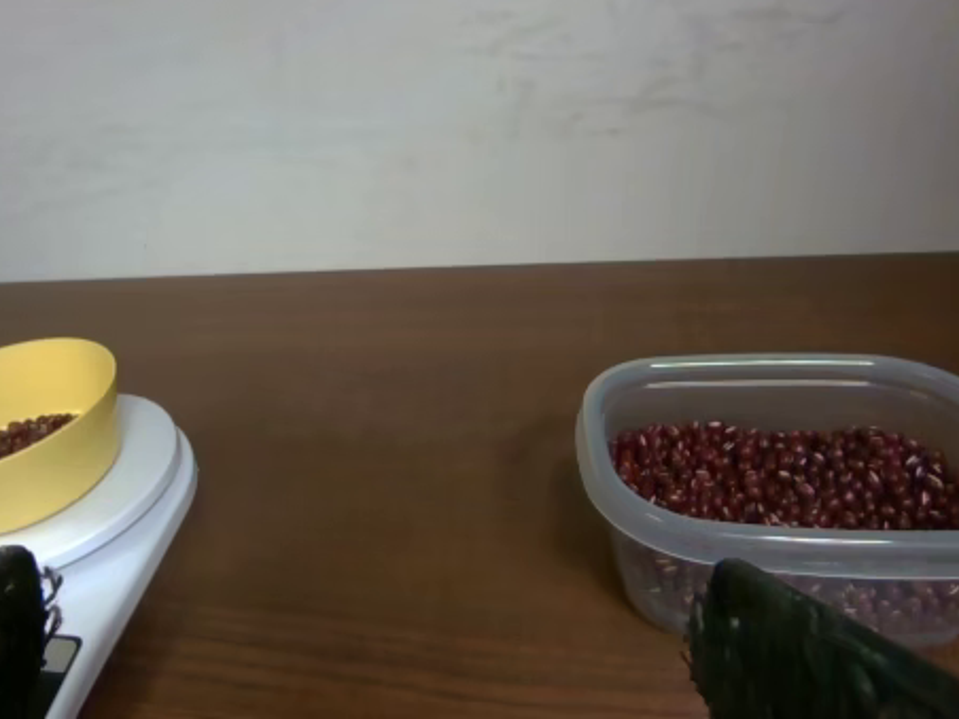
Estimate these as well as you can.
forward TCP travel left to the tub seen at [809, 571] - 9.6 cm
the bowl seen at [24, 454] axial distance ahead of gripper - 17.2 cm
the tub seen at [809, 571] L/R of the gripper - right
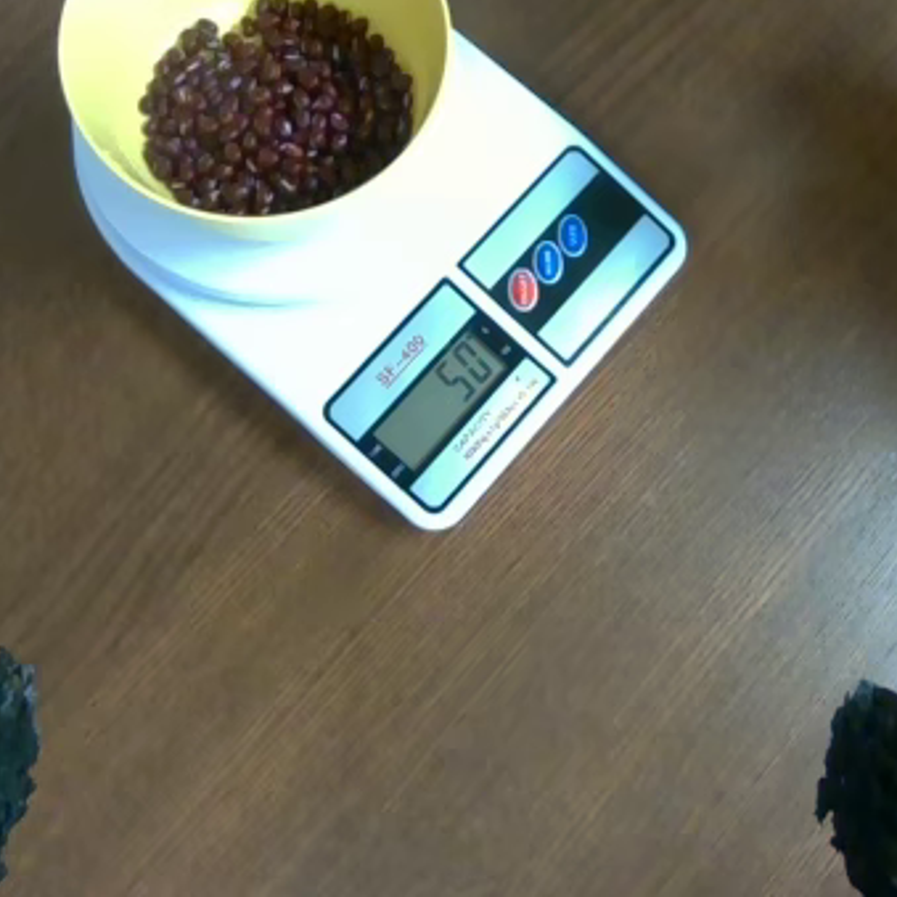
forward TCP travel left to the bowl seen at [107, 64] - 23.0 cm
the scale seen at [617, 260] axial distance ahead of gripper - 24.8 cm
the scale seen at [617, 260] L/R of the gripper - right
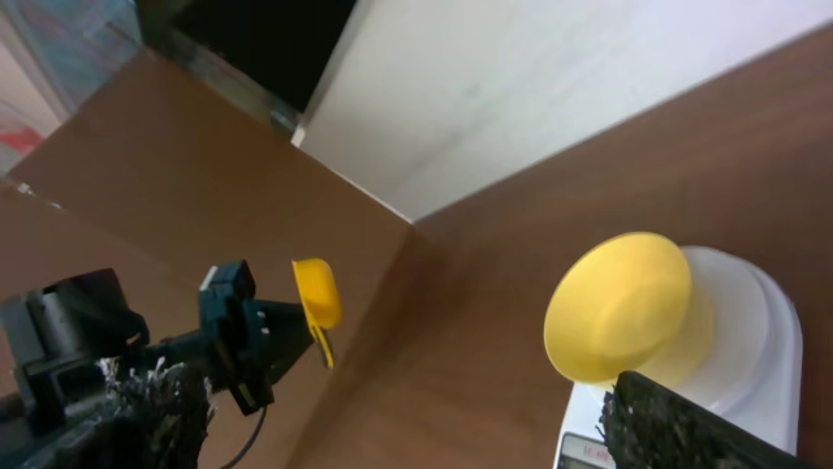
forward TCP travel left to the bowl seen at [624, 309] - 21.5 cm
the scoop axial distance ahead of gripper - 22.0 cm
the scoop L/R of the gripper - left
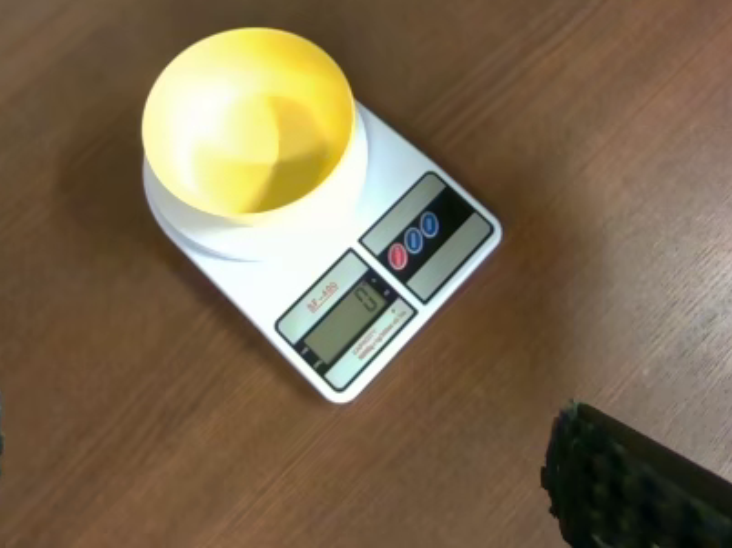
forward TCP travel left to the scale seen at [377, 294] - 22.8 cm
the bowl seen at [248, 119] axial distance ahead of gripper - 29.7 cm
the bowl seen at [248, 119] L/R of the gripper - left
